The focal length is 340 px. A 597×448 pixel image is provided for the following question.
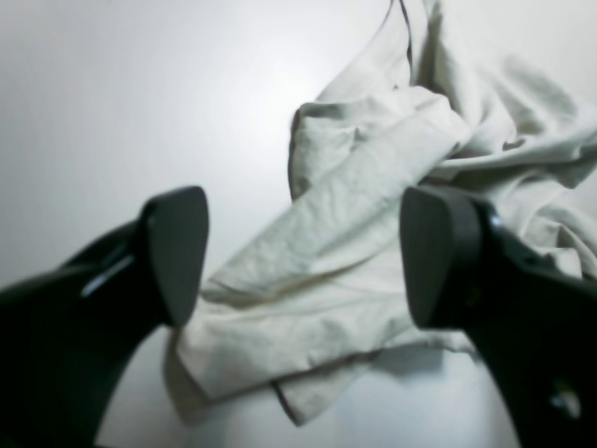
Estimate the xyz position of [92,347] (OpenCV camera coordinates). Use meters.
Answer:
(-0.039, 0.024, 0.065)

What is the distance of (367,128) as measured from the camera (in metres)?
0.246

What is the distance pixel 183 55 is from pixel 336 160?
12.0 centimetres

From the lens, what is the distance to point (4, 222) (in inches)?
6.87

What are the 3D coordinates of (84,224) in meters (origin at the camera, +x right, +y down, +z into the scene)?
(-0.116, 0.001, 0.187)

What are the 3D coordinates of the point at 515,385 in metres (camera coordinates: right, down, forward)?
(0.045, 0.033, 0.067)

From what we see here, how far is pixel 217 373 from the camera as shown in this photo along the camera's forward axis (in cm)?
18.4

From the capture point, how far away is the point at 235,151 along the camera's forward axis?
0.220m

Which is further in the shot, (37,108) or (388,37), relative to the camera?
(388,37)

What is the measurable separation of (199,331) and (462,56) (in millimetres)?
300

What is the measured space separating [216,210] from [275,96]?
9.0 cm

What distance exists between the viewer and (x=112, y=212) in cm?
19.2

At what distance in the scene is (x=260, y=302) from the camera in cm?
20.3

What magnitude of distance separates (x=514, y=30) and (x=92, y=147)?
1.286 ft

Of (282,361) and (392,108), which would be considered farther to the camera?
(392,108)

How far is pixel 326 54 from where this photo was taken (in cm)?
25.3

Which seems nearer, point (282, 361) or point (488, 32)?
point (282, 361)

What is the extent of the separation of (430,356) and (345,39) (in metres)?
0.251

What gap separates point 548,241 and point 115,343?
13.69 inches

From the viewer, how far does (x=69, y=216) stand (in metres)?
0.185

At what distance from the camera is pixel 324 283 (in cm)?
22.4
